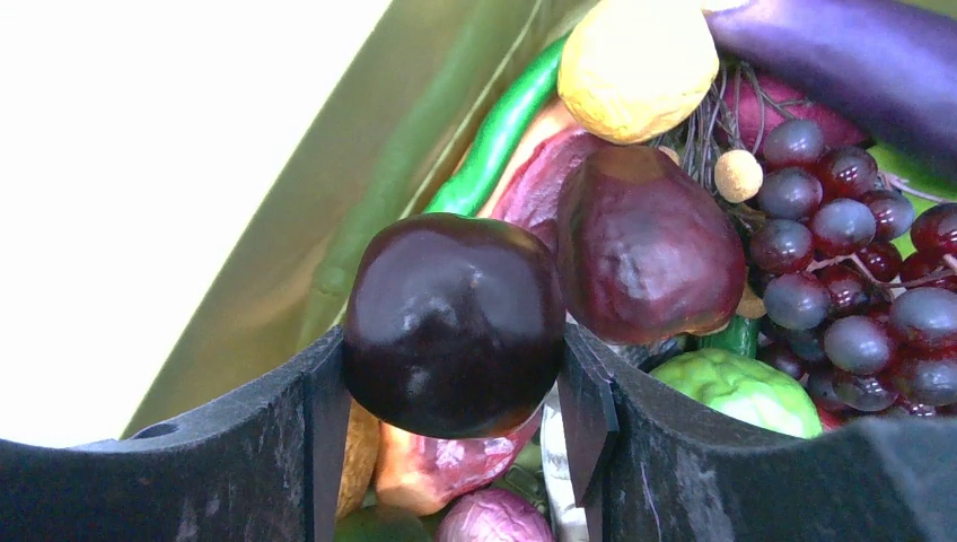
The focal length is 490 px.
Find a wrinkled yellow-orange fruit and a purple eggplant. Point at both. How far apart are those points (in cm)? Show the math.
Wrinkled yellow-orange fruit: at (639, 55), depth: about 18.1 cm
Purple eggplant: at (862, 53), depth: about 18.1 cm
Offset in the image plane: about 8.4 cm
Depth offset = 18.1 - 18.1 = 0.0 cm
Total distance = sqrt(offset in the image plane^2 + depth offset^2) = sqrt(8.4^2 + 0.0^2) = 8.4 cm
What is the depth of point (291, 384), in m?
0.10
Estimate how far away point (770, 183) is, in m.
0.18
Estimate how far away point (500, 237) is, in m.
0.13
